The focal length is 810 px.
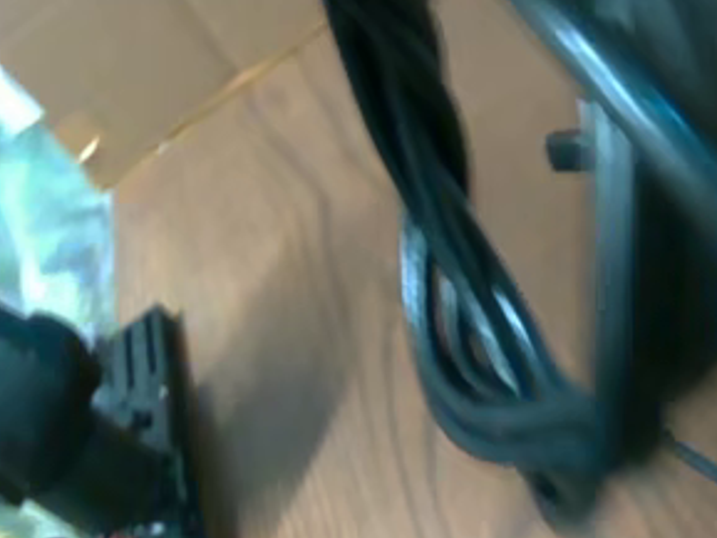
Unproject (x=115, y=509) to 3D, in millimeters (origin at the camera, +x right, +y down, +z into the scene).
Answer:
(-134, 134, 451)

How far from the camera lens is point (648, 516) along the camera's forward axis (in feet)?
1.08

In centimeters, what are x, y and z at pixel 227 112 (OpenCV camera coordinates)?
(-14.6, -17.5, 94.3)

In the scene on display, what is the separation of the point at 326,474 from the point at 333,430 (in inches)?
1.22

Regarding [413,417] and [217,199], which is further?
[217,199]

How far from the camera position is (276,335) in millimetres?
579

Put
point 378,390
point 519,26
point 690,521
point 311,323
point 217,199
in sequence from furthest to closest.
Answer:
point 217,199
point 519,26
point 311,323
point 378,390
point 690,521

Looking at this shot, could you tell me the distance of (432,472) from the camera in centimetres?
41.2

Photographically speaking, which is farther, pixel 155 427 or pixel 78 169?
pixel 78 169

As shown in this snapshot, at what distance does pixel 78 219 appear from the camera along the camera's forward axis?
102.2 centimetres

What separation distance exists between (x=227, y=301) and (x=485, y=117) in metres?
0.25

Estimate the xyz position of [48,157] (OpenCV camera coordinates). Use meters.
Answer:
(-0.356, -0.127, 0.979)

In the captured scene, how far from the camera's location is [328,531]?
0.42 m

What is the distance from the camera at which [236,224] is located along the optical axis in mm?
733

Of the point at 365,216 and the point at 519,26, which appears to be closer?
the point at 365,216

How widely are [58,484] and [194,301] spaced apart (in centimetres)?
27.0

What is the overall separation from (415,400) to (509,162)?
203mm

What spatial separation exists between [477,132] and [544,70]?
2.91 inches

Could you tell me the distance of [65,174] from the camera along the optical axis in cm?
99.3

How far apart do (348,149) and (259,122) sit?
0.19 meters

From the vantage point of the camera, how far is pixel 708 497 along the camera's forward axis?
0.32 meters

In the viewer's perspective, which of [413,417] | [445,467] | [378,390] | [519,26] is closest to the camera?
[445,467]

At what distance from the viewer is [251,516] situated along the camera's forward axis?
0.46m
